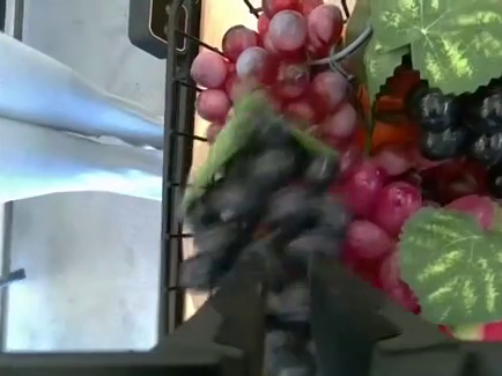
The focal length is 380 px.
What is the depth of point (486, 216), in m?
0.159
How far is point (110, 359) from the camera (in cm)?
3.5
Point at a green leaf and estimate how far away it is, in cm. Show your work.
Position in the image: (462, 265)
Edges: (465, 211), (468, 330)
Span in pixels = sqrt((468 - 465)^2 + (330 - 211)^2) = 119 px
Actual span: about 4.8 cm
Depth = focal length * actual span / span in pixels = 380 * 4.8 / 119 = 15.3 cm
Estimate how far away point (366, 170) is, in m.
0.172
